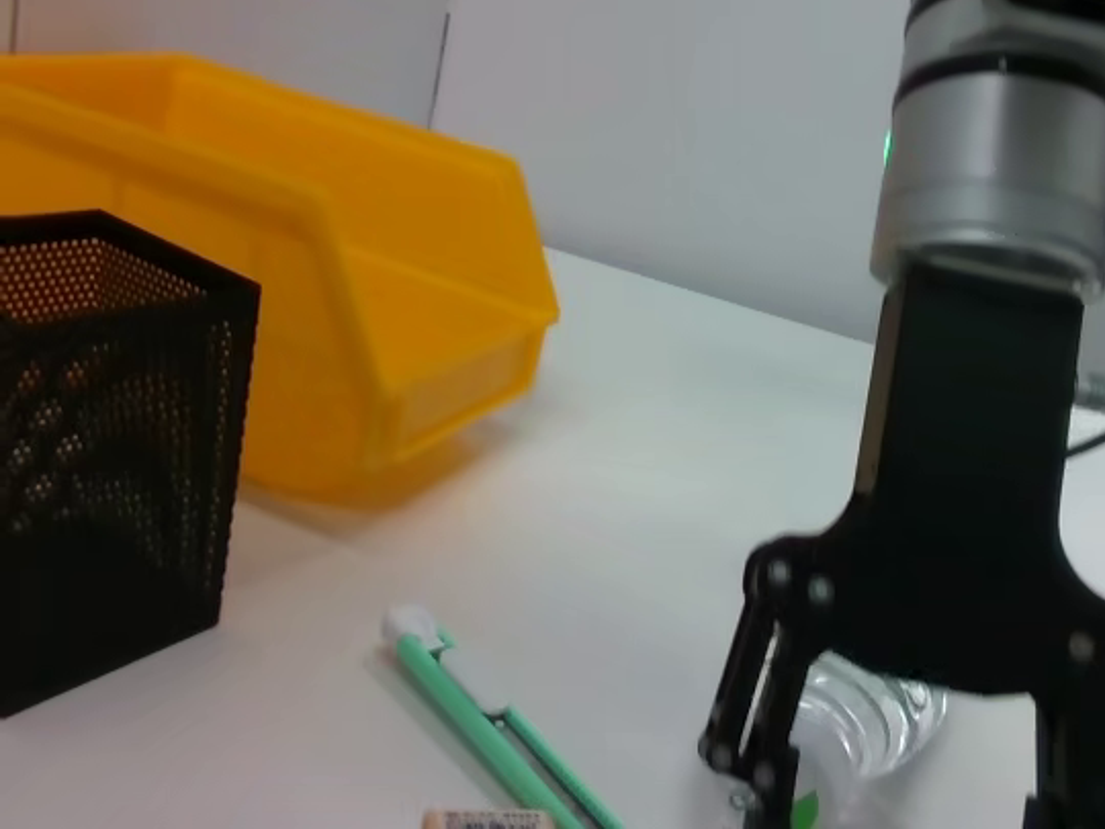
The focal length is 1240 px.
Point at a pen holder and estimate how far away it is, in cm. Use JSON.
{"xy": [125, 332], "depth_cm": 31.1}
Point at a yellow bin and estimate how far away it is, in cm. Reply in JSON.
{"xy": [389, 240], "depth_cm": 55.4}
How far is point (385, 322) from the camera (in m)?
0.56
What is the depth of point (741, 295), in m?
0.89
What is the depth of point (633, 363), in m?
0.69
